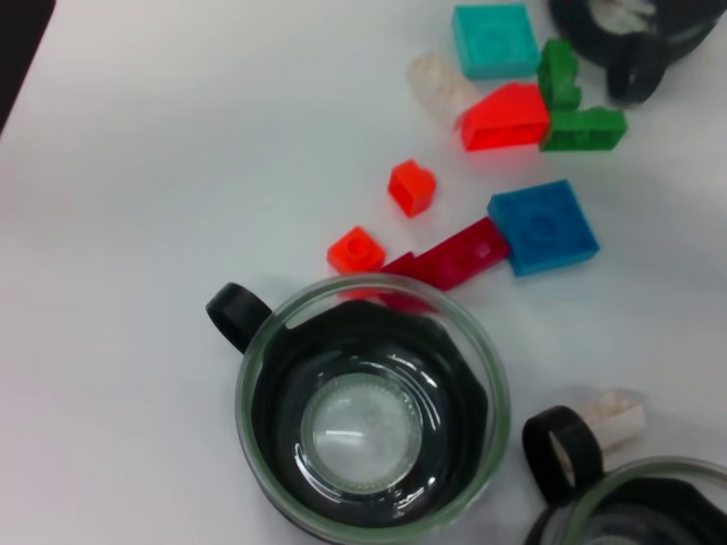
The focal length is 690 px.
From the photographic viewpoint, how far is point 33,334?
233 millimetres

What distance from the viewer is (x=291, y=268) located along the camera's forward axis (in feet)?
0.830

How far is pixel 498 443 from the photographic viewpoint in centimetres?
20.2

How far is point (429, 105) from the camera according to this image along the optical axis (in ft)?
0.935

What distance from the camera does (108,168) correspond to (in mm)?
262

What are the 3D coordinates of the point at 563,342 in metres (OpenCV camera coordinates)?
(0.071, 0.024, 0.252)

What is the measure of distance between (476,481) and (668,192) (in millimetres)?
158

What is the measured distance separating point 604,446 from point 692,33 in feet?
0.553

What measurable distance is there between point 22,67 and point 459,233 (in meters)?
0.184

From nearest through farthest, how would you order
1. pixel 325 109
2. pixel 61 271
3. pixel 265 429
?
pixel 265 429, pixel 61 271, pixel 325 109

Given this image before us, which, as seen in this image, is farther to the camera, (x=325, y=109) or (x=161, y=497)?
(x=325, y=109)

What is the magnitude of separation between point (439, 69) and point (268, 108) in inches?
2.83

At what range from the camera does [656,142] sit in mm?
295

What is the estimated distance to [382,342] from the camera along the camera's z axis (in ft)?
0.743

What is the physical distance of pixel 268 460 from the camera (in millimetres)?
205

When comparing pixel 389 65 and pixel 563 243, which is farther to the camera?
pixel 389 65

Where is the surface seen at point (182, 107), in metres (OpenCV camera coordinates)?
(-0.075, -0.068, 0.278)

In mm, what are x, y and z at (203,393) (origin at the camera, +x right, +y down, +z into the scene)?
(-56, 39, 230)

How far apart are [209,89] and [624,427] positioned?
20.3 cm

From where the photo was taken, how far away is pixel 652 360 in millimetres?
253

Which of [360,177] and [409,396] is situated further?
[360,177]

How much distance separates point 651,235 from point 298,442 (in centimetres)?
16.1

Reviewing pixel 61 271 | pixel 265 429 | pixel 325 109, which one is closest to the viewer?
pixel 265 429
